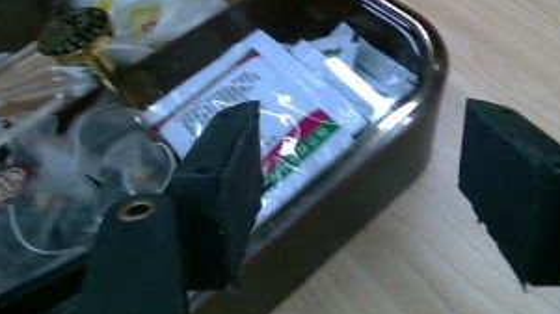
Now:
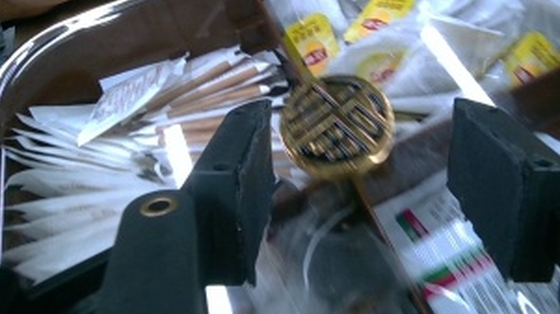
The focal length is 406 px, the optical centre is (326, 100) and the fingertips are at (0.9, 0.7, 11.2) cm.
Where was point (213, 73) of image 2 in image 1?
[24, 54]
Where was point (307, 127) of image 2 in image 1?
[56, 39]
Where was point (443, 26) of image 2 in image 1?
out of view
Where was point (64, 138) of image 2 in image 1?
out of view
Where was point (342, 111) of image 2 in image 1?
[80, 26]
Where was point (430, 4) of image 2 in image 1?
out of view
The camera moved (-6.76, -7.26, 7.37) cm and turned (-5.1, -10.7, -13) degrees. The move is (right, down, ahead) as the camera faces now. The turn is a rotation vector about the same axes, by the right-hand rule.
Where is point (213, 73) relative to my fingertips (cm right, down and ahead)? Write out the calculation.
Same point in image 1: (24, 54)
Lens distortion: small
With the camera's turn undone = (24, 54) rotated by (5.1, 10.7, 13) degrees = (143, -29)
Parallax in y = -29 - 73 = -102 px
Pixels from centre = -29 - 100 = -129 px
Depth = (focal length * move down - pixels from centre * move ahead) / parallax = (406 * (-7.26) - (-129) * 7.37) / (-102) = (-2947.56 - (-950.73)) / (-102) = -1996.83 / (-102) = 19.6 cm
Right of the camera = (x - centre x) * depth / focal length = (213 - 326) * 19.6 / 406 = -5.5 cm
Down from the camera = (y - centre y) * depth / focal length = (73 - 100) * 19.6 / 406 = -1.3 cm
Offset = (right, down, depth) - fingertips = (-5.5, -1.3, 19.6) - (0.9, 0.7, 11.2) = (-6.4, -2.0, 8.4) cm
Between the fingers? no
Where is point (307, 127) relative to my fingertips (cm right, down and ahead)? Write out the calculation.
Same point in image 1: (56, 39)
Lens distortion: small
With the camera's turn undone = (56, 39) rotated by (5.1, 10.7, 13) degrees = (171, -38)
Parallax in y = -38 - 127 = -165 px
Pixels from centre = -38 - 100 = -138 px
Depth = (focal length * move down - pixels from centre * move ahead) / parallax = (406 * (-7.26) - (-138) * 7.37) / (-165) = (-2947.56 - (-1017.06)) / (-165) = -1930.5 / (-165) = 11.7 cm
Right of the camera = (x - centre x) * depth / focal length = (307 - 326) * 11.7 / 406 = -0.5 cm
Down from the camera = (y - centre y) * depth / focal length = (127 - 100) * 11.7 / 406 = 0.8 cm
Offset = (right, down, depth) - fingertips = (-0.5, 0.8, 11.7) - (0.9, 0.7, 11.2) = (-1.4, 0.1, 0.5) cm
Between the fingers? yes
